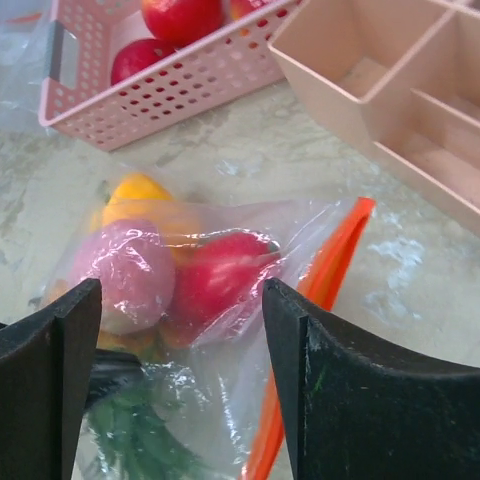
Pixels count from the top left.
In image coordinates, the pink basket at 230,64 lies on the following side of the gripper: right.
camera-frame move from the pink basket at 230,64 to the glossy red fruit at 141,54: 7.6 cm left, 2.4 cm up and 3.1 cm forward
